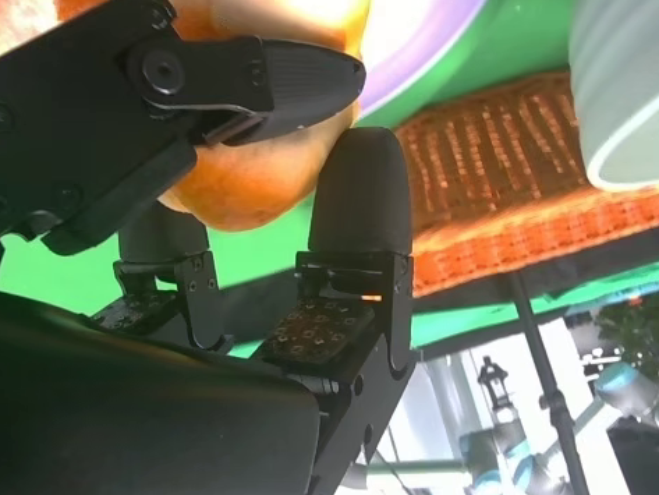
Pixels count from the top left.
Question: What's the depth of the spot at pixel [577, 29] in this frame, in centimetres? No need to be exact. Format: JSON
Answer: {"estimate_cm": 18}

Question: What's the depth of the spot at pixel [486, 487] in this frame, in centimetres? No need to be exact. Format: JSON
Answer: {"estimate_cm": 135}

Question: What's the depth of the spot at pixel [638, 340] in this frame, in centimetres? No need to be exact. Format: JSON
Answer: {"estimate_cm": 366}

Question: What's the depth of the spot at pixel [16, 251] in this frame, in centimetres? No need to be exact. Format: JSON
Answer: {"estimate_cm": 35}

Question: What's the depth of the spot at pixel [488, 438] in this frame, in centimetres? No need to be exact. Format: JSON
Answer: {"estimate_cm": 142}

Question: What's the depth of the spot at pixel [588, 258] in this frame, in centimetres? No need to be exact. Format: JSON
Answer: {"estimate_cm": 94}

